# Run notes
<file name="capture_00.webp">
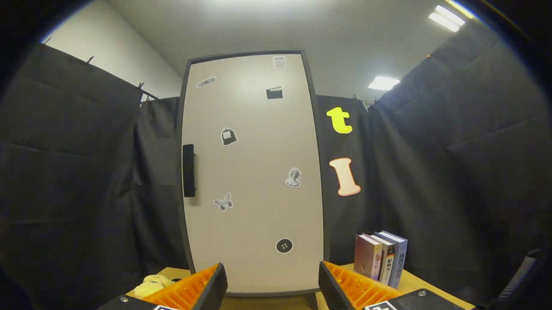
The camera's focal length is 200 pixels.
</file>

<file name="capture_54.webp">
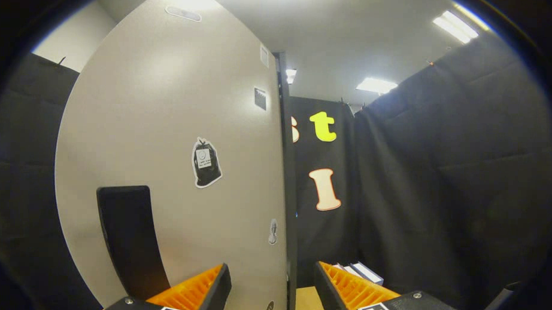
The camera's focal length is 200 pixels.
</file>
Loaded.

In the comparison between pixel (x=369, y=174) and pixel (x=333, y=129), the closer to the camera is pixel (x=369, y=174).
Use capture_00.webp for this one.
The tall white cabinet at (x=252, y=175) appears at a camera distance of 42.8 centimeters.
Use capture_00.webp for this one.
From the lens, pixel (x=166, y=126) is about 129.7 centimeters away.
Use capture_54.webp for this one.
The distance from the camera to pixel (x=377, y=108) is 116.0 centimeters.
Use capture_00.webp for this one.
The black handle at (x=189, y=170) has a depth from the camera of 41.5 centimeters.
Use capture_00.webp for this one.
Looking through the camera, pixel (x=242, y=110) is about 47.6 centimeters away.
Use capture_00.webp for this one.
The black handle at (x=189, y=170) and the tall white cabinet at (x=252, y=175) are 14.6 centimeters apart.
